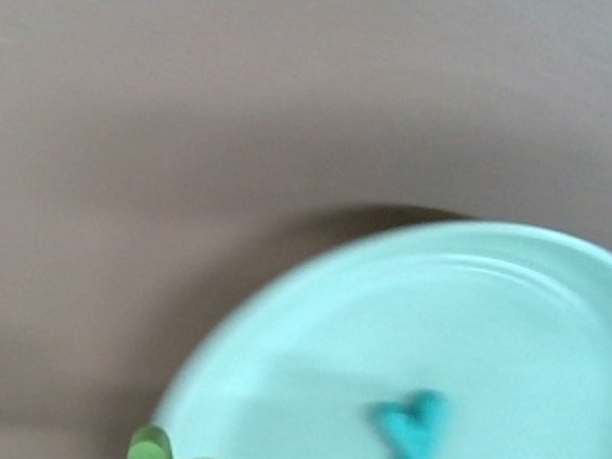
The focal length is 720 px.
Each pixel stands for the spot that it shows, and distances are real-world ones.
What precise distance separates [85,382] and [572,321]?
16.5 centimetres

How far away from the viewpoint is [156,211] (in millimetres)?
218

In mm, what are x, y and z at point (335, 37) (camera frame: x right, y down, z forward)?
(8, -55, 215)

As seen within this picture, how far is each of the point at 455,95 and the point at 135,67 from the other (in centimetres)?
9.7

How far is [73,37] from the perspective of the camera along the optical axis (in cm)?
19.9

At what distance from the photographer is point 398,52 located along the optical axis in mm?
220

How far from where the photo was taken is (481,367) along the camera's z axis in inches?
9.95

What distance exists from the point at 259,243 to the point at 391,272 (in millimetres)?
42

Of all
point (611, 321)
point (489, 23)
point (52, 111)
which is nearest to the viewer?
point (52, 111)

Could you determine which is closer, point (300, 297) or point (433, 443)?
point (300, 297)

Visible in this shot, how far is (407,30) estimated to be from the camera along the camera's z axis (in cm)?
21.9

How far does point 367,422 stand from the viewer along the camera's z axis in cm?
25.0

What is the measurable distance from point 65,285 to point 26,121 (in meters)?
0.051

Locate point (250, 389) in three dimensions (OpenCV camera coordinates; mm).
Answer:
(-18, 53, 231)

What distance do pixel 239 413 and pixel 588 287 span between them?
12.1 cm

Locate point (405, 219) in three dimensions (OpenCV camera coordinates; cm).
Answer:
(3.2, -0.3, 23.6)

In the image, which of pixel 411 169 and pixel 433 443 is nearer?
pixel 411 169

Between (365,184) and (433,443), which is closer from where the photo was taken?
(365,184)

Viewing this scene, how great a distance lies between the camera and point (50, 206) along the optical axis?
8.29 inches

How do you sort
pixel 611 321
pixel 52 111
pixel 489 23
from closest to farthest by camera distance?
pixel 52 111
pixel 489 23
pixel 611 321

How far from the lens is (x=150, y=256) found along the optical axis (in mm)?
221

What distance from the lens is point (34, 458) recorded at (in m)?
0.232

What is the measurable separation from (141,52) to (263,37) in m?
0.035
